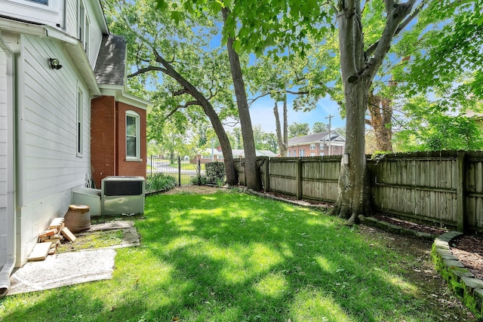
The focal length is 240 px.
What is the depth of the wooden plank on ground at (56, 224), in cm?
418.8
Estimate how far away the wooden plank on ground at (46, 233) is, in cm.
380.9
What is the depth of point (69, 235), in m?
4.207
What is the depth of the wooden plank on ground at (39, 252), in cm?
340.7
